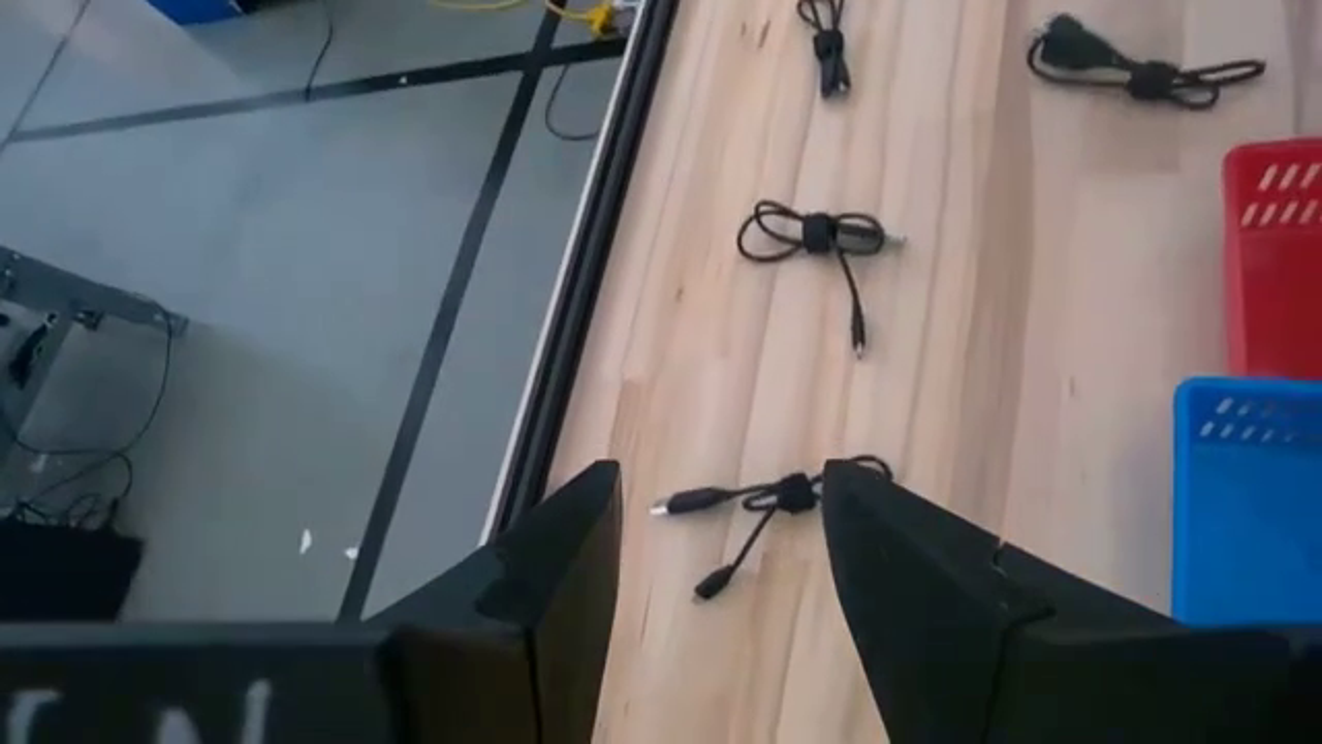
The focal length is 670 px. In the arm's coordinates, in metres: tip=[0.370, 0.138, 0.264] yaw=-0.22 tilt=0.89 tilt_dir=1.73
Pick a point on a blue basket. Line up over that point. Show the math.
Blue basket: at (1246, 579)
Where the gripper would land: (920, 636)
Offset right in the picture ≈ 0.137 m
Offset up in the picture ≈ 0.016 m
Picture right, in the arm's axes = (cos(yaw), sin(yaw)) = (cos(-0.22), sin(-0.22)) = (0.976, -0.218)
Picture up, in the arm's axes = (-sin(yaw), cos(yaw)) = (0.218, 0.976)
Move = offset right × picture right + offset up × picture up = 0.137 × (0.976, -0.218) + 0.016 × (0.218, 0.976) = (0.137, -0.014) m
Goal = tip + move = (0.370, 0.138) + (0.137, -0.014) = (0.507, 0.124) m
Length of the move = √(0.137² + (-0.014)²) = 0.138 m
Lined up already (within 0.02 m)? 0.138 ≥ 0.02, so no
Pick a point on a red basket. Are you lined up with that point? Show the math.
Red basket: at (1273, 168)
Where the gripper would land: (920, 636)
Offset right in the picture ≈ 0.183 m
Offset up in the picture ≈ 0.178 m
Picture right, in the arm's axes = (cos(yaw), sin(yaw)) = (cos(-0.22), sin(-0.22)) = (0.976, -0.218)
Picture up, in the arm's axes = (-sin(yaw), cos(yaw)) = (0.218, 0.976)
Move = offset right × picture right + offset up × picture up = 0.183 × (0.976, -0.218) + 0.178 × (0.218, 0.976) = (0.217, 0.134) m
Goal = tip + move = (0.370, 0.138) + (0.217, 0.134) = (0.587, 0.272) m
Length of the move = √(0.217² + 0.134²) = 0.255 m
Lined up (within 0.02 m)? 0.255 ≥ 0.02, so no
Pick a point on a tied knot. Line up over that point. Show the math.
Tied knot: at (819, 224)
Where the gripper would land: (920, 636)
Offset right in the picture ≈ -0.017 m
Offset up in the picture ≈ 0.233 m
Picture right, in the arm's axes = (cos(yaw), sin(yaw)) = (cos(-0.22), sin(-0.22)) = (0.976, -0.218)
Picture up, in the arm's axes = (-sin(yaw), cos(yaw)) = (0.218, 0.976)
Move = offset right × picture right + offset up × picture up = -0.017 × (0.976, -0.218) + 0.233 × (0.218, 0.976) = (0.034, 0.231) m
Goal = tip + move = (0.370, 0.138) + (0.034, 0.231) = (0.404, 0.369) m
Length of the move = √(0.034² + 0.231²) = 0.233 m
Lined up already (within 0.02 m)? 0.233 ≥ 0.02, so no
